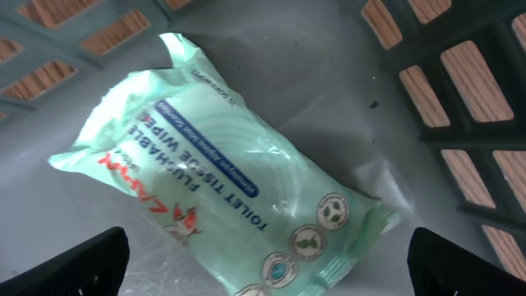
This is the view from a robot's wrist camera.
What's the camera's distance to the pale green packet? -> 0.098 m
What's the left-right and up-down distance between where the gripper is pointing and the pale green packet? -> right by 0.006 m and up by 0.002 m
